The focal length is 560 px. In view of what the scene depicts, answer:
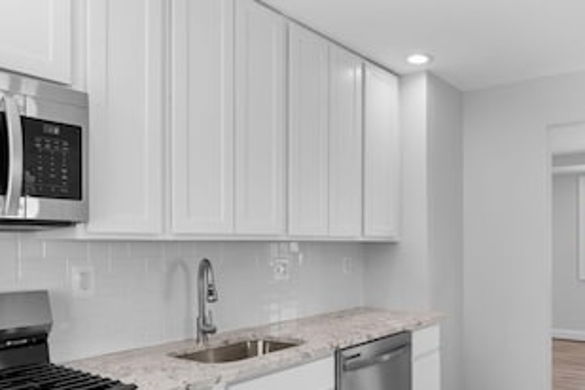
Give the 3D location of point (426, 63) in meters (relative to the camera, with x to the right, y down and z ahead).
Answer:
(0.86, -0.83, 3.52)

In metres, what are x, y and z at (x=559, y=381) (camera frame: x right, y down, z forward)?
(2.60, 1.82, 5.00)

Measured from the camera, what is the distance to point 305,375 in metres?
2.41

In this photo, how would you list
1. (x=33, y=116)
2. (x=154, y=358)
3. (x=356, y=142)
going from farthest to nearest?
(x=356, y=142)
(x=154, y=358)
(x=33, y=116)

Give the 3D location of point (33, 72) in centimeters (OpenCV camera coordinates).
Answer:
(-79, -37, 196)

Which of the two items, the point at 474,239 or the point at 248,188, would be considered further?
the point at 474,239

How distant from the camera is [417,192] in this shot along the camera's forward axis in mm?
3641

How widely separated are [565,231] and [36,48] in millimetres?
6862

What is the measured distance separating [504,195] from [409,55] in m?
1.23

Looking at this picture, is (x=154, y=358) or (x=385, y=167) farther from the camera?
(x=385, y=167)

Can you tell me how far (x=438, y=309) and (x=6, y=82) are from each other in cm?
276

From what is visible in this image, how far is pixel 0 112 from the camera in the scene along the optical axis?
186cm

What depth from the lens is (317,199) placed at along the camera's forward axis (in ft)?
9.92

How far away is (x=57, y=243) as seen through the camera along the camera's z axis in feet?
7.54

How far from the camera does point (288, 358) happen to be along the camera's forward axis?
2.31 m

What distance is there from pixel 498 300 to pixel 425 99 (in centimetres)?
151

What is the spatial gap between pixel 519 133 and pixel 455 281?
115 cm

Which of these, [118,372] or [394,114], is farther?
[394,114]

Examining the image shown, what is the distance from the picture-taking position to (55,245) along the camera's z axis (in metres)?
2.29

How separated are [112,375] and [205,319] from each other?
2.20 feet

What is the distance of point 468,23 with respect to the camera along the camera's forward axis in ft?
9.47

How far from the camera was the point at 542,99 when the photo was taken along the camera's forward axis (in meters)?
3.68

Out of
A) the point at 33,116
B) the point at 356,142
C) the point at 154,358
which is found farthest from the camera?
the point at 356,142
